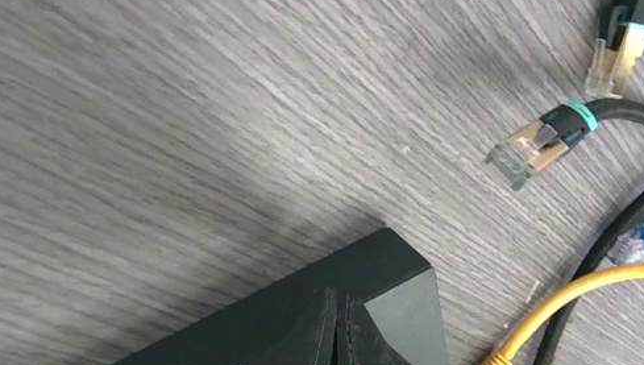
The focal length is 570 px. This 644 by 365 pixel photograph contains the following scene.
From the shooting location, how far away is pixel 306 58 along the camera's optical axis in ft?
0.47

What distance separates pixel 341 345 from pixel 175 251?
6.3 cm

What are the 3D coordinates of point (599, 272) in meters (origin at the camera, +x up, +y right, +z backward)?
(-0.036, 0.112, -0.221)

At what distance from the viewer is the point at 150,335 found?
15.7 cm

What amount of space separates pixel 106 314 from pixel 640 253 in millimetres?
205

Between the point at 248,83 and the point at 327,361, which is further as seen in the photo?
the point at 248,83

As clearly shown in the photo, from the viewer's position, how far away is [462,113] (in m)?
0.17

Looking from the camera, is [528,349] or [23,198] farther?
[528,349]

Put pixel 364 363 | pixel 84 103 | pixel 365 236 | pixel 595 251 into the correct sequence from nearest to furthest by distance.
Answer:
pixel 364 363, pixel 84 103, pixel 365 236, pixel 595 251

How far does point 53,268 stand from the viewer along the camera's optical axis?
0.14m

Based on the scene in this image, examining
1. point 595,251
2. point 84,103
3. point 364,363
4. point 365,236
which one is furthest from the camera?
point 595,251

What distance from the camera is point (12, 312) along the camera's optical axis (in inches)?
5.43

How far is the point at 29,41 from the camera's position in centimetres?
11.8

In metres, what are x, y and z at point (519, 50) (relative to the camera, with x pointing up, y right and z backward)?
(0.039, 0.060, -0.172)

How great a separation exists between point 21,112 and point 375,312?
97mm

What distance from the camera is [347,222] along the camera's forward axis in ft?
0.56

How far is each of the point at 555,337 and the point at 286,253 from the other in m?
0.14

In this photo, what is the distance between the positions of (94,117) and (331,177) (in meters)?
0.06

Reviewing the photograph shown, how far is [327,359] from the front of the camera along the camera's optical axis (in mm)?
96

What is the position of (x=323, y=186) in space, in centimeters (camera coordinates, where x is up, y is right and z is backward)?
(-0.1, 0.1, -16.2)

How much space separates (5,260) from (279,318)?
0.07 m

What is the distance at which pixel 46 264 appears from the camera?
13.7cm
